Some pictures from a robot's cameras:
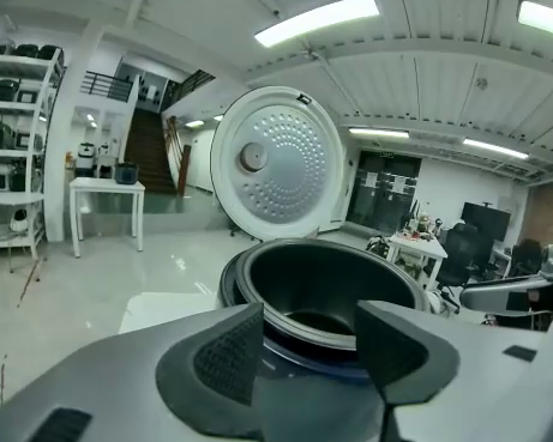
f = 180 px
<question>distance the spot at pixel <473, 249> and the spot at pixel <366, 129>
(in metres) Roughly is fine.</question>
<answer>Around 2.8m.</answer>
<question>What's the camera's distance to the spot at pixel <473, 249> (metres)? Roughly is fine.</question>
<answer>Around 1.5m.</answer>
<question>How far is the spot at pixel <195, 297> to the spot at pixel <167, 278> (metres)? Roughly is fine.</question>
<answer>Around 1.6m.</answer>
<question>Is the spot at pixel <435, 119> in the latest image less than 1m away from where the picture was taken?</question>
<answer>No.</answer>
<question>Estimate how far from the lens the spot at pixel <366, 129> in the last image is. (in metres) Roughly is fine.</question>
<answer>Around 3.0m.</answer>
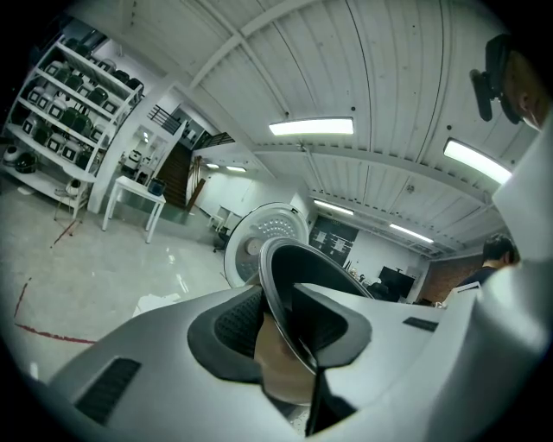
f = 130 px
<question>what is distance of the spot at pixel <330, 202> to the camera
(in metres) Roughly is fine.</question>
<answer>Around 3.8m.</answer>
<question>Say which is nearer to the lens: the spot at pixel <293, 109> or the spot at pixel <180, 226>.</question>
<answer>The spot at pixel <293, 109>.</answer>
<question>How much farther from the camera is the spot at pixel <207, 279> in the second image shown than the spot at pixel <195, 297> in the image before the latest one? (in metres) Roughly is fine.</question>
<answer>1.3m.</answer>
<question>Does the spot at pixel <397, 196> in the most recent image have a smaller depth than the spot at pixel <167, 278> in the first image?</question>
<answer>No.</answer>
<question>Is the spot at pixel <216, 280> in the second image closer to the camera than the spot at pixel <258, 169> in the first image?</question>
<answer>No.</answer>
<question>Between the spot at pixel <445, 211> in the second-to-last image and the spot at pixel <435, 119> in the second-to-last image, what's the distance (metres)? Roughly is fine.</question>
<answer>Around 2.3m.</answer>
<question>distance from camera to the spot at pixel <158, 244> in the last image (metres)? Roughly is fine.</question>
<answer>Around 1.8m.</answer>
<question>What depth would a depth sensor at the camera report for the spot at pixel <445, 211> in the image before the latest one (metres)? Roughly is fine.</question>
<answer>Around 3.2m.</answer>
